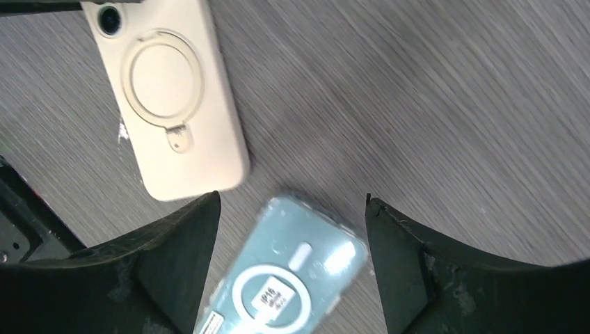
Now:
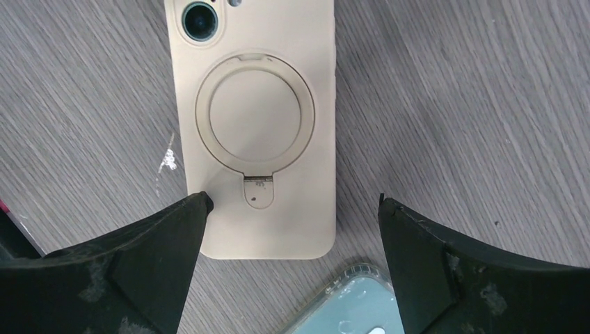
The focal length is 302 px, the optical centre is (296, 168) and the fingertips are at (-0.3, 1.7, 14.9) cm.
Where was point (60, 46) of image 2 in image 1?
[39, 66]
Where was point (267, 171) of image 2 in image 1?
[180, 122]
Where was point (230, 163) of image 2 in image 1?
[154, 121]
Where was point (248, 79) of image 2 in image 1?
[151, 54]
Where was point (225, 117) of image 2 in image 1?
[143, 87]
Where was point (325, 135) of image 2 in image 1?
[214, 81]
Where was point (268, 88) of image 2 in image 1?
[165, 57]
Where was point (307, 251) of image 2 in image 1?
[226, 182]
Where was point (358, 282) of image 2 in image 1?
[278, 205]
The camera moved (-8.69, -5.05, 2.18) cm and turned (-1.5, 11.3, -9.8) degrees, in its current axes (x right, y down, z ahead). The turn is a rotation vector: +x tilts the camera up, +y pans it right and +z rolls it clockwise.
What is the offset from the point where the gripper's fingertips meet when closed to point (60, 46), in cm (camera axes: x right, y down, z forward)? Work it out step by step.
Same point in image 1: (39, 66)
Lens distortion: small
Corrected for the turn = (39, 66) rotated by (1.5, -11.3, 9.8) degrees = (-61, -25)
Shift in x = -61 - 60 = -121 px
Pixels from centre = -61 - 296 = -357 px
Depth = (focal length * move right - pixels from centre * move ahead) / shift = (302 * (-8.69) - (-357) * 2.18) / (-121) = (-2624.38 - (-778.26)) / (-121) = -1846.12 / (-121) = 15.3 cm
Right of the camera ~ -12.2 cm
Down from the camera ~ -6.2 cm
From the fingertips = (right, down, depth) - fingertips = (-12.2, -6.2, 15.3) - (-0.3, 1.7, 14.9) = (-11.9, -7.9, 0.4) cm
Is that point where the fingertips would close? no
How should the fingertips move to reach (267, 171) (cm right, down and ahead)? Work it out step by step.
Same point in image 1: (180, 122)
Lens distortion: small
Corrected for the turn = (180, 122) rotated by (1.5, -11.3, 9.8) degrees = (116, 82)
Shift in x = 116 - 267 = -151 px
Pixels from centre = 116 - 296 = -180 px
Depth = (focal length * move right - pixels from centre * move ahead) / shift = (302 * (-8.69) - (-180) * 2.18) / (-151) = (-2624.38 - (-392.4)) / (-151) = -2231.98 / (-151) = 14.8 cm
Right of the camera = (x - centre x) * depth / focal length = (267 - 296) * 14.8 / 302 = -1.4 cm
Down from the camera = (y - centre y) * depth / focal length = (171 - 168) * 14.8 / 302 = 0.1 cm
From the fingertips = (right, down, depth) - fingertips = (-1.4, 0.1, 14.8) - (-0.3, 1.7, 14.9) = (-1.1, -1.6, -0.1) cm
Is that point where the fingertips would close? maybe
